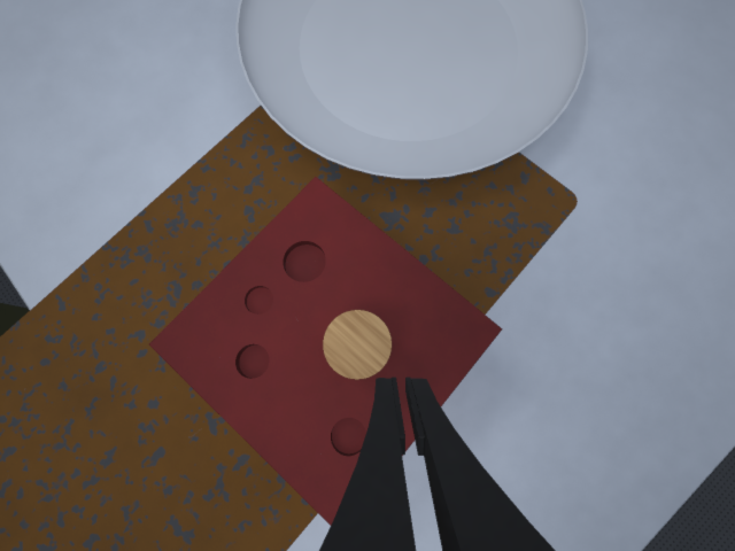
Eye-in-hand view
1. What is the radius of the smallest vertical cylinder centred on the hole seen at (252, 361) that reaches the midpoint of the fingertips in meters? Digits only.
0.073
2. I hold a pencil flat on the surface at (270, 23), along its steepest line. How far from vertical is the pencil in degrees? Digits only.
66
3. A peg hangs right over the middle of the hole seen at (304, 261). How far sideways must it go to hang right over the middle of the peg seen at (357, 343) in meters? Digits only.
0.058
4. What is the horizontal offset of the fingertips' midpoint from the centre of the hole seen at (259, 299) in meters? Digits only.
0.083
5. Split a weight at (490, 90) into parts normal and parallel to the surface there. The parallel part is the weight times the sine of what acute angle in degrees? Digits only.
0
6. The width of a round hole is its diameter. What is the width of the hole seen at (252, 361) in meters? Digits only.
0.018
